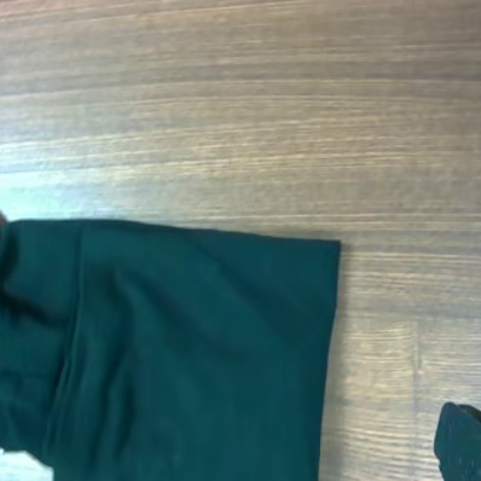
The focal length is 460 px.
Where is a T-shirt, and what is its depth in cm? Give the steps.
Location: (133, 333)
Edge pixels: (39, 459), (69, 220)
Apparent size = √((69 − 39)² + (459 − 220)²) = 241 px
Real size ≈ 17.2 cm
Distance = focal length × real size / apparent size = 460 × 17.2 / 241 = 32.8 cm
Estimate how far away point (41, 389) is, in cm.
32.9
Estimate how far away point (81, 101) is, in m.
0.371
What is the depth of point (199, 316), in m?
0.319
